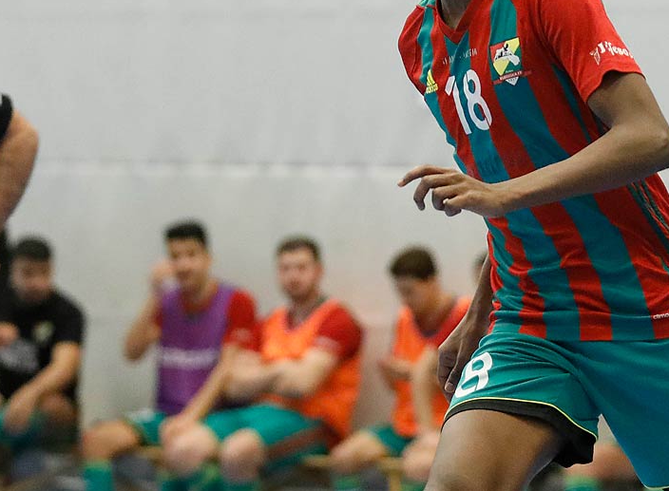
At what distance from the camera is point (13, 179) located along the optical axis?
45.6 ft

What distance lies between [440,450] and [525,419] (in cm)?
20

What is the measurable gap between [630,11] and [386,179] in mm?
2146

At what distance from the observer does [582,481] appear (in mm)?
24527

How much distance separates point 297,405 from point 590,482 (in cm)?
341

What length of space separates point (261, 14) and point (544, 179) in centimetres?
2105

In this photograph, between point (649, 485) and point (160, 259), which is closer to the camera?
point (649, 485)

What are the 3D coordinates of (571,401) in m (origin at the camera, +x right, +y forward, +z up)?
(0.45, 8.71, -0.30)

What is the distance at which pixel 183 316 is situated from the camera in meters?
28.4

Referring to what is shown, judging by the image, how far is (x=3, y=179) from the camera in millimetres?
13889

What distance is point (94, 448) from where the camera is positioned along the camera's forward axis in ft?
92.1

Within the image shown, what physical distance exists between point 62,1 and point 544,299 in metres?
21.6

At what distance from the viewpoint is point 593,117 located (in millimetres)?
8773

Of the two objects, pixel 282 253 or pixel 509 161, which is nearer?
pixel 509 161

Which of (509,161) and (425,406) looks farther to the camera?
(425,406)

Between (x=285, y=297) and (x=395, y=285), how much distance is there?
6.87ft

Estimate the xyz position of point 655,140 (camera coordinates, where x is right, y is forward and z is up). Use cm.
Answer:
(58, 825, 19)

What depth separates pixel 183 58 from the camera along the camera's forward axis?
2962 centimetres

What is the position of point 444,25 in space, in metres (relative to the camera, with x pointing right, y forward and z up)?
(0.22, 9.15, 0.44)

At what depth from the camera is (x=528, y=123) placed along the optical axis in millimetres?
8835

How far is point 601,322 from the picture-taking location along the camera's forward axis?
8780 millimetres
